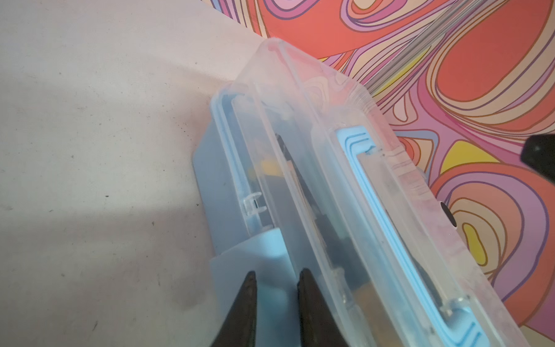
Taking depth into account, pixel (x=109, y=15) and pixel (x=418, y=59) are 776 mm apart.
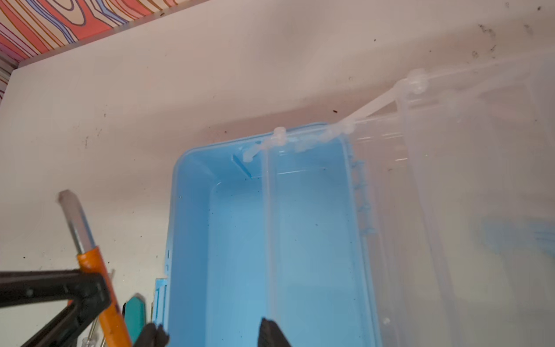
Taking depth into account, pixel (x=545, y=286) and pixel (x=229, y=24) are 402 mm apart.
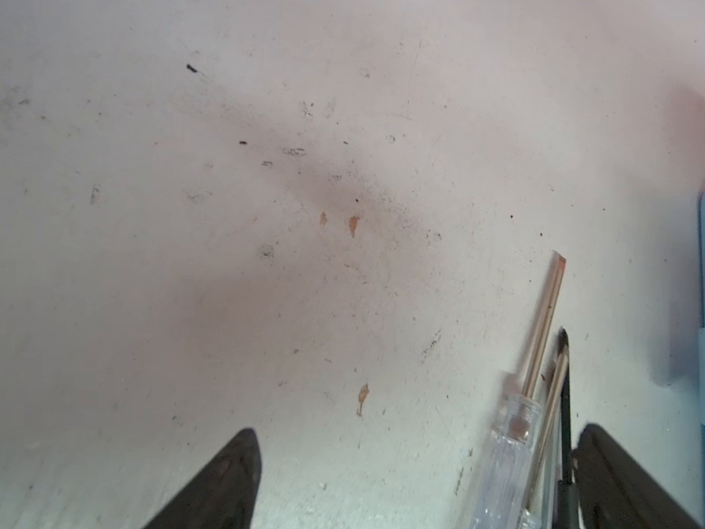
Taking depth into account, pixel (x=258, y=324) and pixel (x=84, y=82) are 92 mm apart.
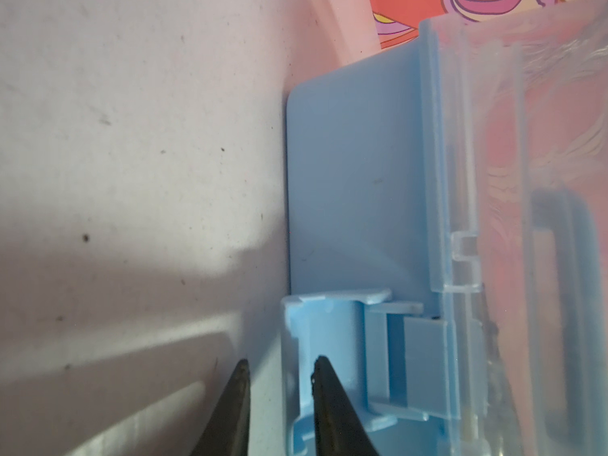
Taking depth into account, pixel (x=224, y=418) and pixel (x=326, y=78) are 138 mm apart.
